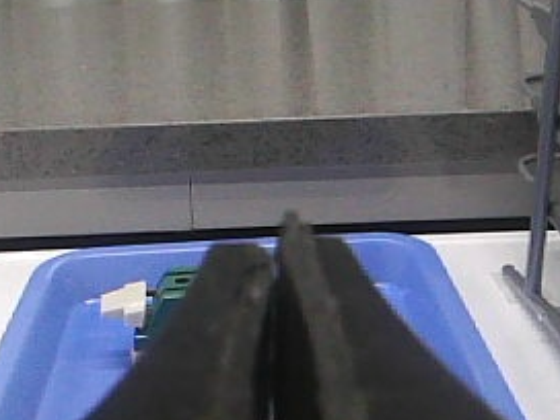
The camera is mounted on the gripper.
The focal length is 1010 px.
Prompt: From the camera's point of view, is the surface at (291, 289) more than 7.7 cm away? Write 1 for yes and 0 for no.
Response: 1

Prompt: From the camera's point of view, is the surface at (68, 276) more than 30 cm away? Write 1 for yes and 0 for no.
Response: 1

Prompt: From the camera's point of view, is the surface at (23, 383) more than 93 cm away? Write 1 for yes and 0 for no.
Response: 0

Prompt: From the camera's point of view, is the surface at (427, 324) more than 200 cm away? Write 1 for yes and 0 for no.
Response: 0

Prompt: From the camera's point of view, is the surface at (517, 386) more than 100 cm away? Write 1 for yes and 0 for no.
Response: 0

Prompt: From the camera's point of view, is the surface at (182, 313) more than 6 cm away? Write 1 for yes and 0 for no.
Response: 1

